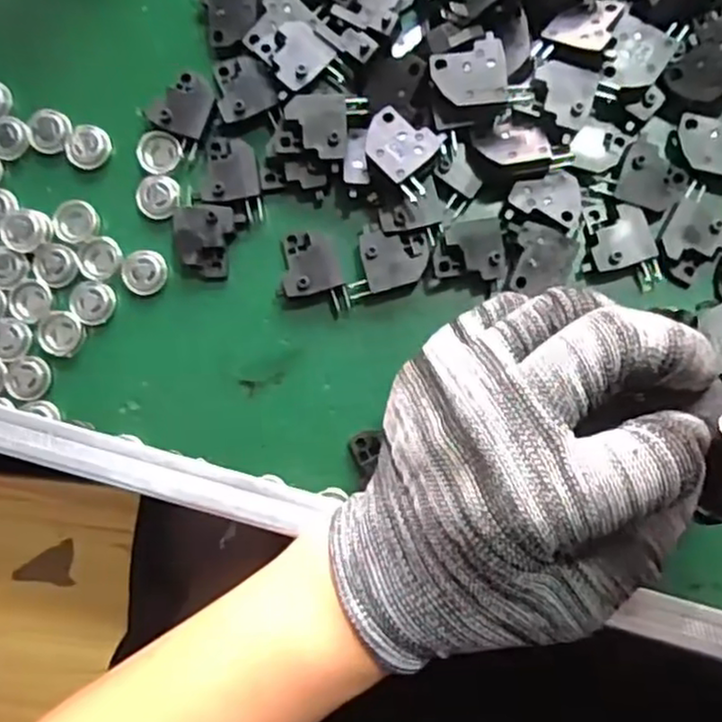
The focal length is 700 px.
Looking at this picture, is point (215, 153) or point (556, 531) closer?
point (556, 531)

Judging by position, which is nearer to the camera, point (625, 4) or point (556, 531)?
point (556, 531)

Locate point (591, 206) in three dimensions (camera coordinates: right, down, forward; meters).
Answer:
(0.093, -0.062, 0.284)

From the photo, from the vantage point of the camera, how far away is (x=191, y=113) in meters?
0.290

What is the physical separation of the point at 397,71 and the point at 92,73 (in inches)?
5.22

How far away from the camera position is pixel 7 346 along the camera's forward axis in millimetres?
290

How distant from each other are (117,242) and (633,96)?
0.713ft

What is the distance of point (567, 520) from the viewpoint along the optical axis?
174 mm

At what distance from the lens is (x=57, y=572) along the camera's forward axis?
1.673 feet

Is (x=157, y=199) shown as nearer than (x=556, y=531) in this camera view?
No

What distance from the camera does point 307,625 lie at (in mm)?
228

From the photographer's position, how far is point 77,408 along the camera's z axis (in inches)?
11.46

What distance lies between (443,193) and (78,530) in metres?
0.389

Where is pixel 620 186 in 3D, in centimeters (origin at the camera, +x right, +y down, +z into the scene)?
(10.2, -6.9, 27.7)

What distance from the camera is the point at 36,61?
11.91 inches

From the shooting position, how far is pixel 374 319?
0.287 meters

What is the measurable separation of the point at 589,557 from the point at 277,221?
0.177m

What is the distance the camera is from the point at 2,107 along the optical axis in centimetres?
29.8

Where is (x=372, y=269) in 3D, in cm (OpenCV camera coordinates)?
(0.4, -3.6, 28.1)

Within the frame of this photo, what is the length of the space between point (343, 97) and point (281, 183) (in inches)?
1.66

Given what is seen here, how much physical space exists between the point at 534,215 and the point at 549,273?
0.023m
